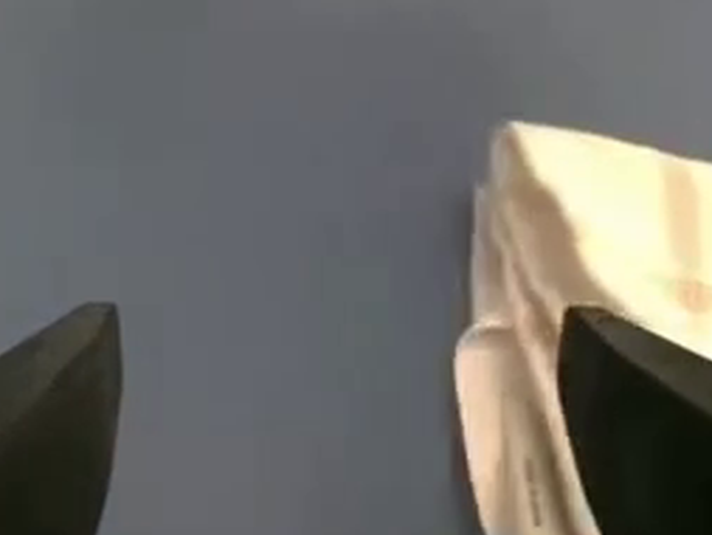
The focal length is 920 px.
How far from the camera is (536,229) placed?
179 mm

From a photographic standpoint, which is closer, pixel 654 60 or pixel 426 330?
pixel 426 330

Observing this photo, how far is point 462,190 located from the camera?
20.2 cm

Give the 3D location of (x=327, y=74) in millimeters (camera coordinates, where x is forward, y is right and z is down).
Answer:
(221, -7, -47)

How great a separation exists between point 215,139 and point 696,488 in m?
0.137

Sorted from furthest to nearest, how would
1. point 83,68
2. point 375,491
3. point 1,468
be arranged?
point 83,68 > point 375,491 > point 1,468

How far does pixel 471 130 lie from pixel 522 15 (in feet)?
0.203

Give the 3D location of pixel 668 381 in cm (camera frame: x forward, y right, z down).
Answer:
(8.8, 2.8, 1.0)

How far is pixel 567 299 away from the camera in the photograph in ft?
0.557

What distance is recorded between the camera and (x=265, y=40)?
227 mm

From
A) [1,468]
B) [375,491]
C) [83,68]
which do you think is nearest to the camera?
[1,468]

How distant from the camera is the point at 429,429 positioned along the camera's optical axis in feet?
0.516

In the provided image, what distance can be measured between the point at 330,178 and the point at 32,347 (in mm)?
114

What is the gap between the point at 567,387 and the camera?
106 millimetres

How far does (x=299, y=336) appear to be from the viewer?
0.540ft

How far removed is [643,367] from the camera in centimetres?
9.1

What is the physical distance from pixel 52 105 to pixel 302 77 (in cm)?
6.1

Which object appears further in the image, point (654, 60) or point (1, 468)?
point (654, 60)

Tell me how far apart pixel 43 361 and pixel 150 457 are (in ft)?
0.204

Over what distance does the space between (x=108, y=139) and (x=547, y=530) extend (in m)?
0.114

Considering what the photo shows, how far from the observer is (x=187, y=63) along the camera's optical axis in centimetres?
21.3

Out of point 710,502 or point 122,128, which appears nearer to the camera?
point 710,502

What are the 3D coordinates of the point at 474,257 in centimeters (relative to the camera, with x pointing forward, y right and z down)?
(18.7, 2.3, -0.2)
